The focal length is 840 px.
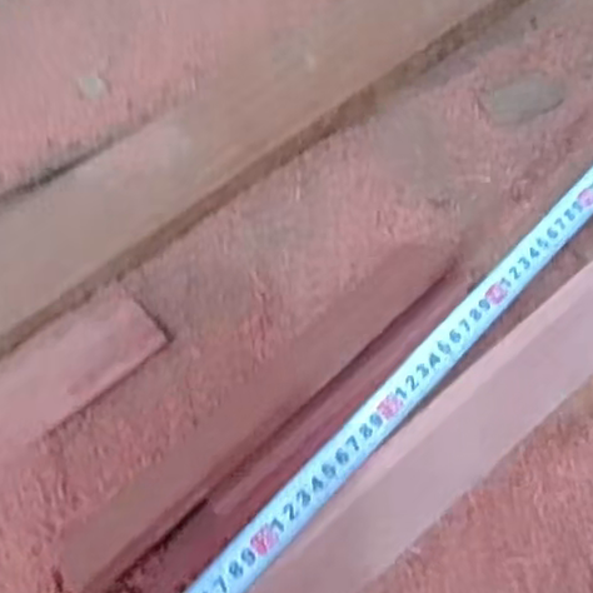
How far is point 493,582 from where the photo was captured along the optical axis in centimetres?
63.0

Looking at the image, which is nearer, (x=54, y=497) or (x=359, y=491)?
(x=359, y=491)

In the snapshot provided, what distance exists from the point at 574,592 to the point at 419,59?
1.723ft

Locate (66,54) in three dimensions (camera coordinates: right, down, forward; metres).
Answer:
(-0.238, -0.255, 0.887)

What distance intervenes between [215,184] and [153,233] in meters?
0.072

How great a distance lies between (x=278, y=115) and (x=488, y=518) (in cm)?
40.6

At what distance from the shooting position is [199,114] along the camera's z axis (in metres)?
0.811

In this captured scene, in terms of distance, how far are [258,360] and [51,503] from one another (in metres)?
0.191

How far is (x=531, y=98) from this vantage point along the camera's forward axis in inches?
33.14

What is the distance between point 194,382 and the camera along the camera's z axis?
713 mm

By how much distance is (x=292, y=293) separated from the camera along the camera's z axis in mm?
746

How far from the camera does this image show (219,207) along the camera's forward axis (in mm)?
785

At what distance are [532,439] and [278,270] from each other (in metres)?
0.263

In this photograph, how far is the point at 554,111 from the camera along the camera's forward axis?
836mm

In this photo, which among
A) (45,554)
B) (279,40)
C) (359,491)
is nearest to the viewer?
(359,491)

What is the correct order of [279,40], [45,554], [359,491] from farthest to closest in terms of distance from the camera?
[279,40] → [45,554] → [359,491]

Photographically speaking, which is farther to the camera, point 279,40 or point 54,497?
point 279,40

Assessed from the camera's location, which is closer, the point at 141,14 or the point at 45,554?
the point at 45,554

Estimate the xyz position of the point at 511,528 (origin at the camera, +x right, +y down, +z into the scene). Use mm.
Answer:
(166, 177, 645)

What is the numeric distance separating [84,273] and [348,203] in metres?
0.245

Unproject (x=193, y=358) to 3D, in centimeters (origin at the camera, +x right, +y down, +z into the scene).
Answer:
(-8.5, 5.1, 72.4)

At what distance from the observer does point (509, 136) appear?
82.1 centimetres

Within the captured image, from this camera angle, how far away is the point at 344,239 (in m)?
0.768
